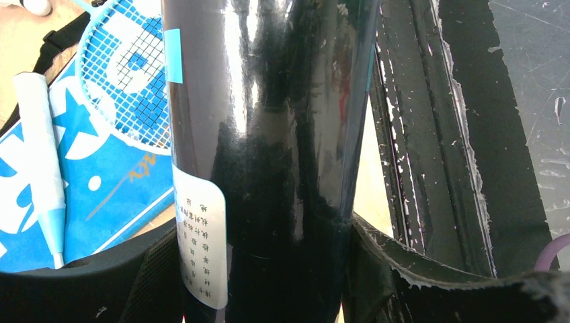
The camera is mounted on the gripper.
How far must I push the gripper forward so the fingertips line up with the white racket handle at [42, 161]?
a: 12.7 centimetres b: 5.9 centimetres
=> a: 12.7 centimetres
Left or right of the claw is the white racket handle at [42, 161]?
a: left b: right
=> a: left
